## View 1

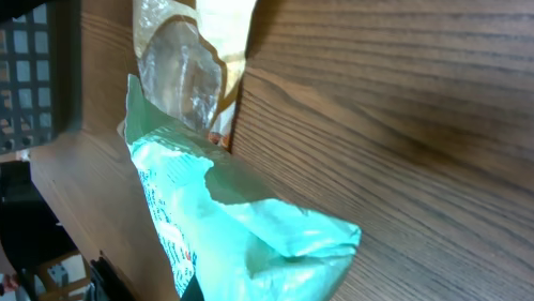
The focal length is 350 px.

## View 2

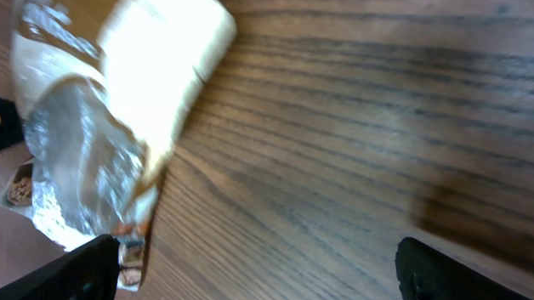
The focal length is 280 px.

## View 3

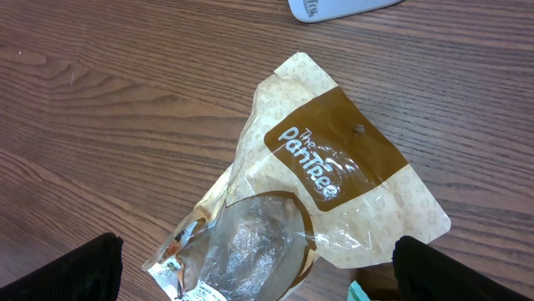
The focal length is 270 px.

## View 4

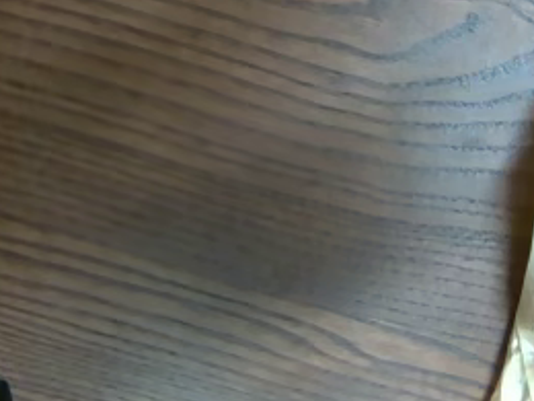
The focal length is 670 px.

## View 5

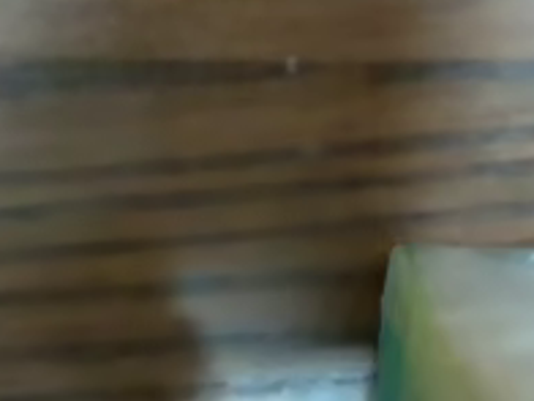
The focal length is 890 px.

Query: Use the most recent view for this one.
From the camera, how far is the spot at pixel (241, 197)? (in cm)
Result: 9.6 centimeters
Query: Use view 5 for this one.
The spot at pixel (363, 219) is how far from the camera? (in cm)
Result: 9.6 centimeters
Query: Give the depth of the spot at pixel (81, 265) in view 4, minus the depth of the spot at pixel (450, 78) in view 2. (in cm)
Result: 16.7 centimeters
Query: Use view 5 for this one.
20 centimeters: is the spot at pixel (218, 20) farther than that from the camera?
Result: No
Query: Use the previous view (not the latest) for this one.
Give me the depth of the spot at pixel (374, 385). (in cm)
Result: 26.1 centimeters
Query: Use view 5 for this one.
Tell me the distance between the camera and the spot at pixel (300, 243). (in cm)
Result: 9.7 centimeters
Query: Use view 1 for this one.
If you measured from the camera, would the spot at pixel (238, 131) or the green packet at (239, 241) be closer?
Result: The green packet at (239, 241)
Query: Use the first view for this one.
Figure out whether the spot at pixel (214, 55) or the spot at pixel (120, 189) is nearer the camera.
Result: The spot at pixel (214, 55)
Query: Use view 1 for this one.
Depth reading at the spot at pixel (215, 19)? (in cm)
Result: 22.7 centimeters
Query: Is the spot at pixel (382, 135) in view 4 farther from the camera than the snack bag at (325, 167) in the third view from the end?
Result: Yes
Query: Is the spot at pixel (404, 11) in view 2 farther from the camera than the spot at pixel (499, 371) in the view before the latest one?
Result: No
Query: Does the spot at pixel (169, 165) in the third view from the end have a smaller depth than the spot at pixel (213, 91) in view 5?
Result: No
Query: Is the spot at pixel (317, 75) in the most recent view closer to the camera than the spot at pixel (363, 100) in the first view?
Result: Yes
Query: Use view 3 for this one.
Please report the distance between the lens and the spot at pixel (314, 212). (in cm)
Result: 17.6 centimeters
